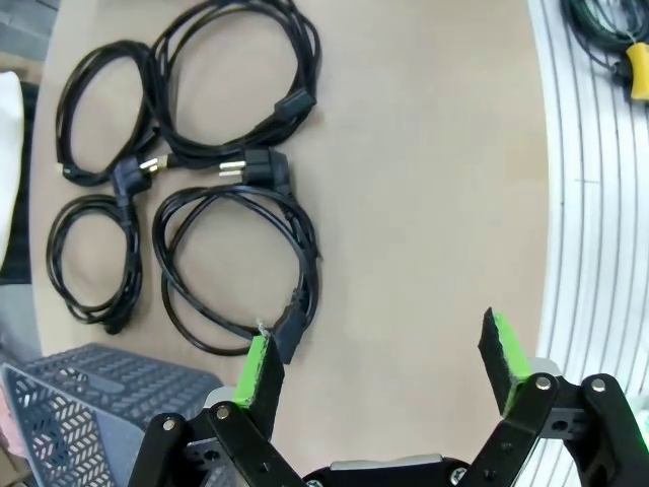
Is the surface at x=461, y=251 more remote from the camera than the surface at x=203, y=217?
No.

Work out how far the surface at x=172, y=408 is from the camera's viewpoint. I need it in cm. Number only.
25.4

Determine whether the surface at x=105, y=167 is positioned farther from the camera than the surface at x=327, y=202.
Yes.

